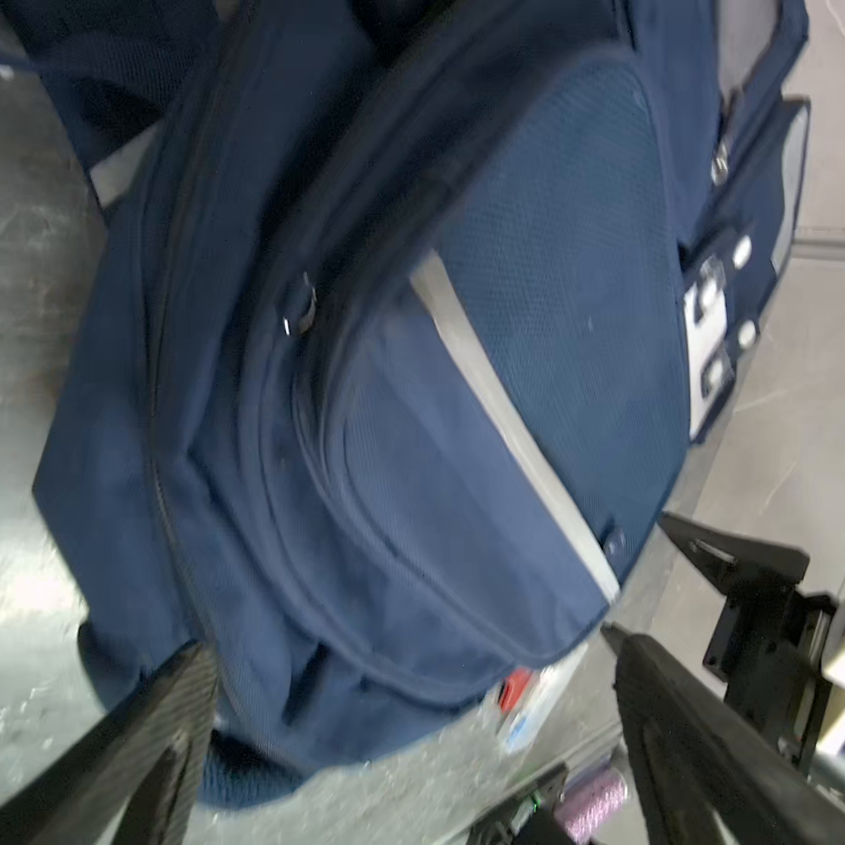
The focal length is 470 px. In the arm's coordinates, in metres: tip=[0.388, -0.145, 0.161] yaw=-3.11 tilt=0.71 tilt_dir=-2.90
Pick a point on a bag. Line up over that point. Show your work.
Bag: at (445, 259)
Spot straight below the gripper: (278, 537)
Offset right in the image ~ 0.053 m
Offset up in the image ~ 0.071 m
Image right, in the arm's axes = (cos(yaw), sin(yaw)) = (cos(-3.11), sin(-3.11)) = (-1.000, -0.032)
Image up, in the arm's axes = (-sin(yaw), cos(yaw)) = (0.032, -1.000)
Move = offset right * image right + offset up * image up = 0.053 * (-1.000, -0.032) + 0.071 * (0.032, -1.000) = (-0.051, -0.073) m
Target = tip + move = (0.388, -0.145) + (-0.051, -0.073) = (0.337, -0.218) m
Distance to move = sqrt((-0.051)**2 + (-0.073)**2) = 0.089 m
Already lined up (within 0.02 m)? 0.089 >= 0.02, so no
